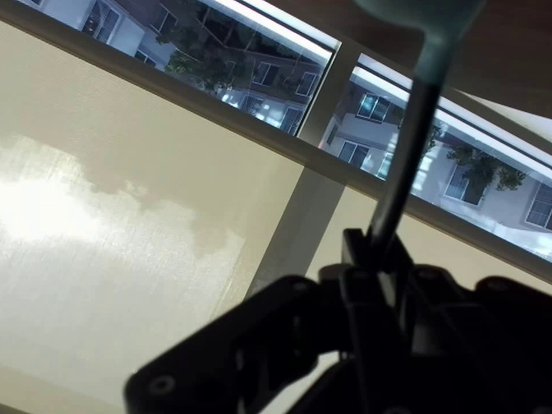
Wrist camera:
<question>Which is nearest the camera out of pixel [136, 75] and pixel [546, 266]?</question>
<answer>Pixel [136, 75], I think.</answer>
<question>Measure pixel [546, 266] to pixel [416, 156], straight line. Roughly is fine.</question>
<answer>Somewhere around 81 centimetres.</answer>
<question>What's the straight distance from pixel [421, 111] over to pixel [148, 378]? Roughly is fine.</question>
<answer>I'd say 10 centimetres.</answer>
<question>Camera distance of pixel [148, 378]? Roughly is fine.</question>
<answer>Its depth is about 9 centimetres.</answer>
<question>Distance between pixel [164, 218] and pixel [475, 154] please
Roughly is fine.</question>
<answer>Roughly 70 centimetres.</answer>
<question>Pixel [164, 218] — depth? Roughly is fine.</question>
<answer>72 centimetres.</answer>
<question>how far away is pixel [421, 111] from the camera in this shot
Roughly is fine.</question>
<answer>Pixel [421, 111] sits about 13 centimetres away.</answer>
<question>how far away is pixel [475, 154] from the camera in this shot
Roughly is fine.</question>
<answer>About 96 centimetres from the camera.</answer>
